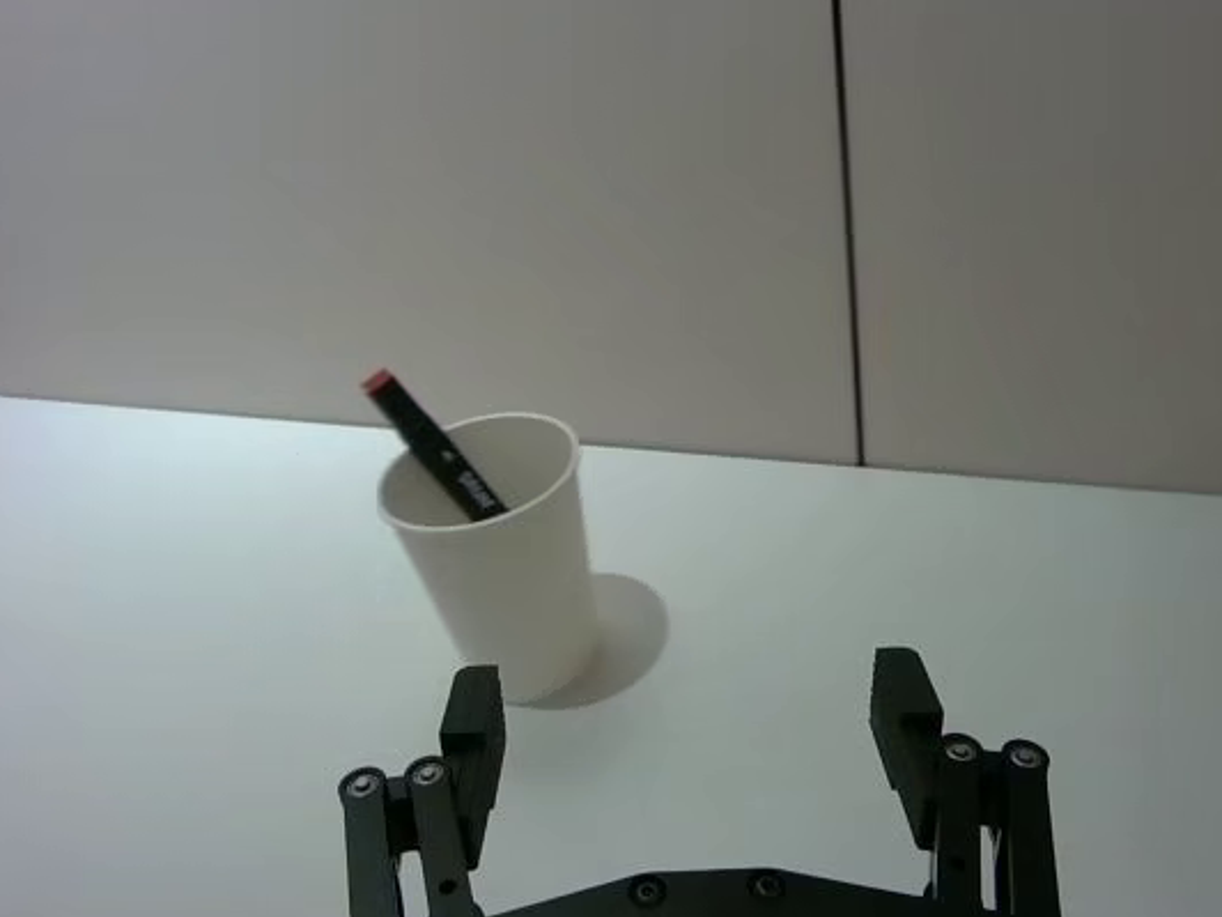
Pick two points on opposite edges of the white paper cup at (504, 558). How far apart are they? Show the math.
Real size ≈ 7.3 cm
Edge pixels: (432, 599), (582, 514)
Apparent size = √((582 − 432)² + (599 − 514)²) = 172 px
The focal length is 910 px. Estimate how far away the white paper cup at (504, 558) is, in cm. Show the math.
Depth = focal length × real size ÷ apparent size = 910 × 7.3 ÷ 172 = 38.6 cm
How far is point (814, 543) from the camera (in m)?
0.49
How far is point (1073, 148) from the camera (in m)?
0.40
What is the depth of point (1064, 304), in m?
0.44
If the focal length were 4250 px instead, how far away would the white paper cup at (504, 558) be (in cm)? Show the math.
Depth = focal length × real size ÷ apparent size = 4250 × 7.3 ÷ 172 = 180.4 cm
